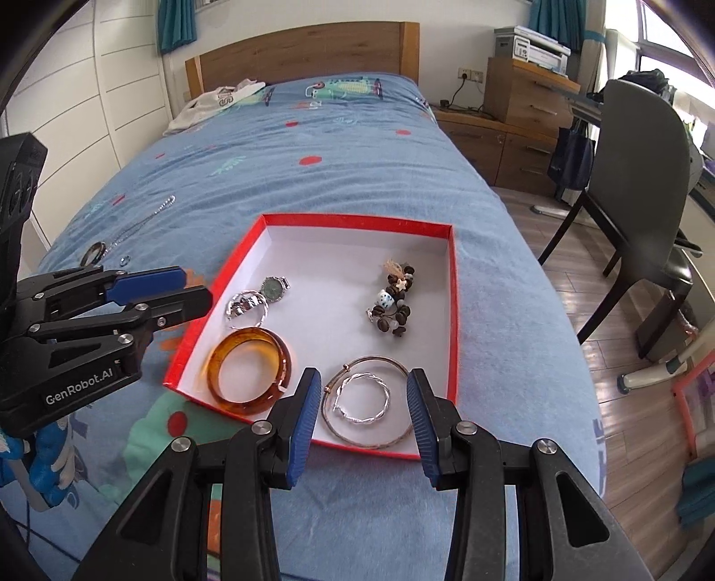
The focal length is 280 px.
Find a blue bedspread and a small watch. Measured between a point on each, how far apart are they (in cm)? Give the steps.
Blue bedspread: pixel (361, 144), depth ≈ 53.6 cm
Small watch: pixel (274, 287), depth ≈ 24.7 cm
Gap in the image plane ≈ 34.7 cm
Depth gap = 53.6 − 24.7 = 28.9 cm
Distance = √(gap in the image plane² + depth gap²) = √(34.7² + 28.9²) = 45.2 cm
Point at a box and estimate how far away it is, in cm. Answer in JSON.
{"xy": [331, 259], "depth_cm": 27.7}
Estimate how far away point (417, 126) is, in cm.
70.2
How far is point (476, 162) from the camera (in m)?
1.346
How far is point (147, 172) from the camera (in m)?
0.574
